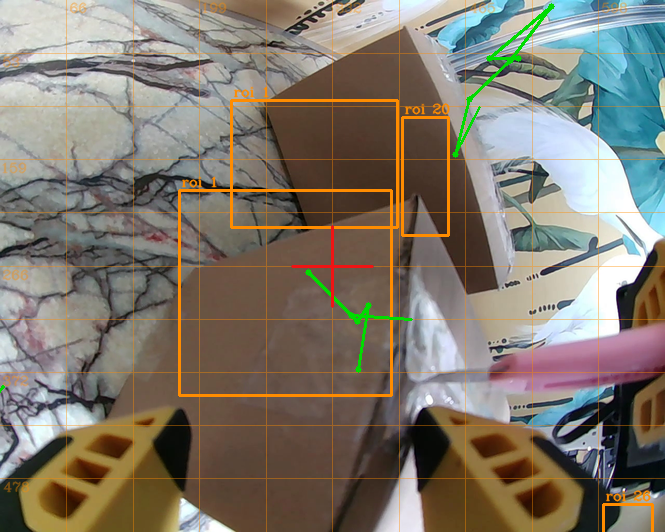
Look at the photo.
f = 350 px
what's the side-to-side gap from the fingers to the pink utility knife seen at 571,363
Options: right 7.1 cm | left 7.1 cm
right 7.1 cm
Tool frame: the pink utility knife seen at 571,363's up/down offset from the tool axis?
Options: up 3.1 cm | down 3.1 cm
up 3.1 cm
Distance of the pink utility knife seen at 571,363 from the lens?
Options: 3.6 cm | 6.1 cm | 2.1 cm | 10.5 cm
6.1 cm
